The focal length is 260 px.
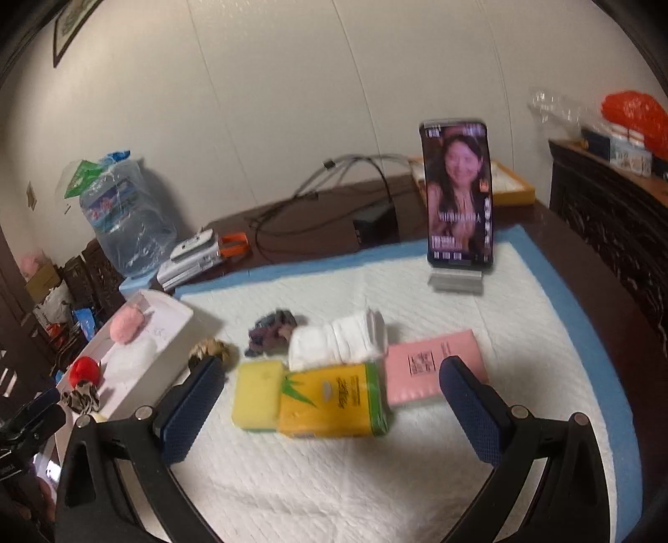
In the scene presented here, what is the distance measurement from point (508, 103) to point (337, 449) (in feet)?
2.610

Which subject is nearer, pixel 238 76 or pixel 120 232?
pixel 238 76

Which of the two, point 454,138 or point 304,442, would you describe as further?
point 454,138

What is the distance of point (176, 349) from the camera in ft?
0.824

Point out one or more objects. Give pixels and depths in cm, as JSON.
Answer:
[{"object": "phone", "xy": [457, 191], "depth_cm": 23.0}, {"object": "yellow tissue pack", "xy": [335, 399], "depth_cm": 16.3}, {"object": "grey-purple scrunchie", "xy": [271, 327], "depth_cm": 23.7}, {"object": "pink pack", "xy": [431, 370], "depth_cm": 15.9}, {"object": "yellow sponge", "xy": [256, 394], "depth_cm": 18.0}, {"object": "white folded cloth", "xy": [336, 345], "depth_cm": 18.5}]

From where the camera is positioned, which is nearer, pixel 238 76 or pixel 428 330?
pixel 428 330

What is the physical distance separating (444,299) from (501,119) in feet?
1.967

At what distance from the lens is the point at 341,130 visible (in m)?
0.581

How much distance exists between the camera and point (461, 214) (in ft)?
0.772

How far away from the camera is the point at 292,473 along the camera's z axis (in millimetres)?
147

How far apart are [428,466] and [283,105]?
2.454ft

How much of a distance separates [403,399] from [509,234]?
0.905ft

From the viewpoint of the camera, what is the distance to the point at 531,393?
137mm

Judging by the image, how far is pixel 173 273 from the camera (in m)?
0.428

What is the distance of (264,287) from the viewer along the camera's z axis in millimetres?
353

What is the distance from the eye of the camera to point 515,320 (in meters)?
0.192

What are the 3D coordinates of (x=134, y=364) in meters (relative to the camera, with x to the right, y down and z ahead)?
(-0.234, 0.097, 0.227)

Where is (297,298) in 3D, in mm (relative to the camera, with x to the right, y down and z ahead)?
(-42, 20, 311)
